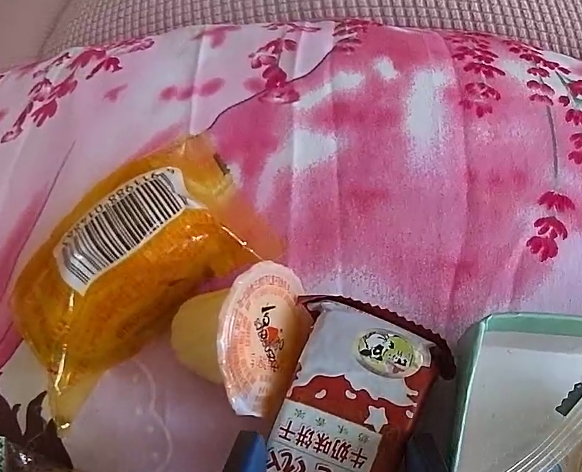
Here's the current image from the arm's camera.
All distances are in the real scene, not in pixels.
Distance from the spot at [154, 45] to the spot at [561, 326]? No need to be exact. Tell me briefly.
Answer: They're about 24 centimetres apart.
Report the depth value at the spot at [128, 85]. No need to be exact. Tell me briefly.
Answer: The camera is 21 centimetres from the spot at [128, 85].
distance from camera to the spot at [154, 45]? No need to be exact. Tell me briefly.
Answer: Roughly 23 centimetres from the viewpoint.
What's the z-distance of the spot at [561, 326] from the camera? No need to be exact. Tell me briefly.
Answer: Depth: 11 centimetres.
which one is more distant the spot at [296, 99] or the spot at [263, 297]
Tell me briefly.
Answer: The more distant is the spot at [296, 99].
